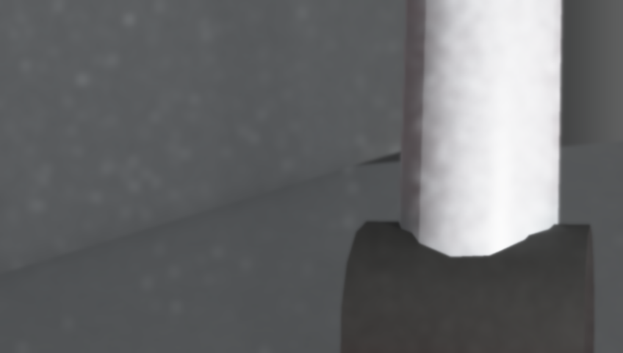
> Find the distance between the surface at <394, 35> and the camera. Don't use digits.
Five hundred twenty-two centimetres
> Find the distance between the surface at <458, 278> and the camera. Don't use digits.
Forty-three centimetres
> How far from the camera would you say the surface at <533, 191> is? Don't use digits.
Forty-five centimetres
